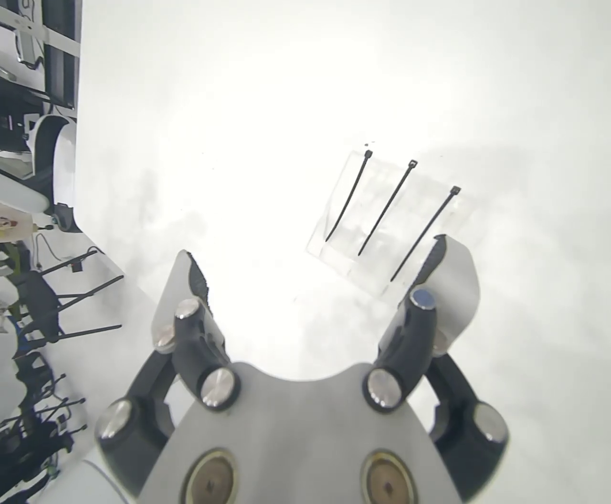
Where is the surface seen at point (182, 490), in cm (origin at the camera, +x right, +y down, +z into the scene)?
(-2.8, 5.5, 4.7)

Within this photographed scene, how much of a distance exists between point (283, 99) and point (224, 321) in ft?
0.971

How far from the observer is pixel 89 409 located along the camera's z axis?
3007 millimetres

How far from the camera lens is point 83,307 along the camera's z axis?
2.283m

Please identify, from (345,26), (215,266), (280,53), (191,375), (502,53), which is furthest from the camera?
(215,266)

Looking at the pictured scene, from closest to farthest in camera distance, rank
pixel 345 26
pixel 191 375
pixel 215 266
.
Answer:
pixel 191 375 → pixel 345 26 → pixel 215 266

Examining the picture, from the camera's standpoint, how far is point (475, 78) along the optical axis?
0.152 meters

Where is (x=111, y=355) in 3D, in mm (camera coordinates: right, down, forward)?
(-2095, 1200, 2220)

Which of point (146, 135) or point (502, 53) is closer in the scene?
point (502, 53)

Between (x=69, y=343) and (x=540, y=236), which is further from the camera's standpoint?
(x=69, y=343)

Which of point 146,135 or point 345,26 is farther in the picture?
point 146,135

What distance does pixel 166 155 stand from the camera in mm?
314

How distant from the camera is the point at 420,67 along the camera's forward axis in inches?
6.51

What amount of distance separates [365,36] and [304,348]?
31.1 centimetres

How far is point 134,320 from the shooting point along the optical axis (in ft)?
6.126

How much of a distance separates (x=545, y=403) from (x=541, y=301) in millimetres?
79

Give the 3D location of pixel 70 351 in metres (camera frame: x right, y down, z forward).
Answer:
(-3.149, 1.445, 2.751)

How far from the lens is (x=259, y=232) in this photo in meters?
0.261

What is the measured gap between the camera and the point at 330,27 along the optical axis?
7.47 inches

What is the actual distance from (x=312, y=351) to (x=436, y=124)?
0.253 metres

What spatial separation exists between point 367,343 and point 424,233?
12.5 centimetres

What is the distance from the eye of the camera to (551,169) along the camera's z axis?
5.67 inches

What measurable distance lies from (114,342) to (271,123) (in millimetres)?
2949
